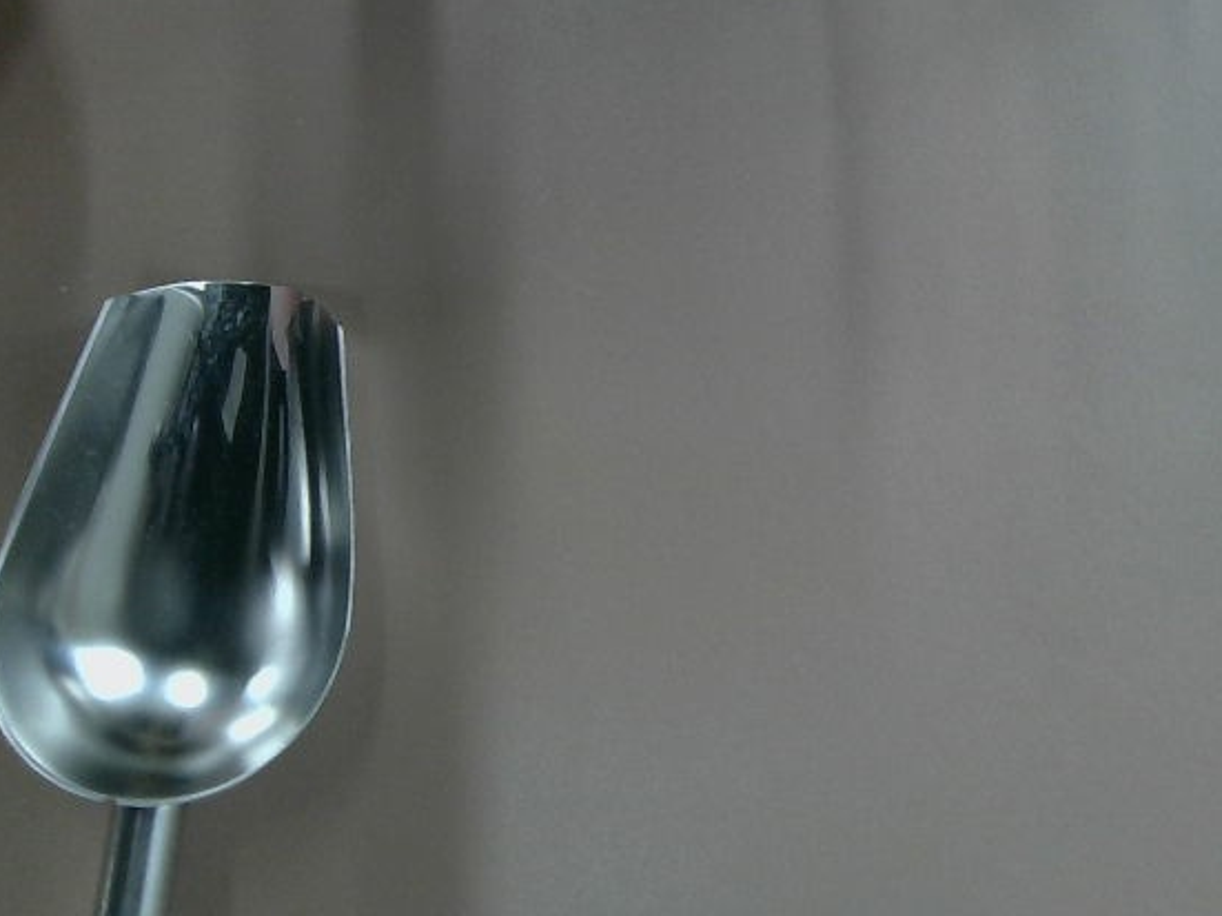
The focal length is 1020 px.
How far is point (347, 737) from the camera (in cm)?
31.9
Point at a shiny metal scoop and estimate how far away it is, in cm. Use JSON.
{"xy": [174, 542], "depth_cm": 27.3}
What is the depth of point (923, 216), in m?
0.33
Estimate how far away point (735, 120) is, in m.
0.33
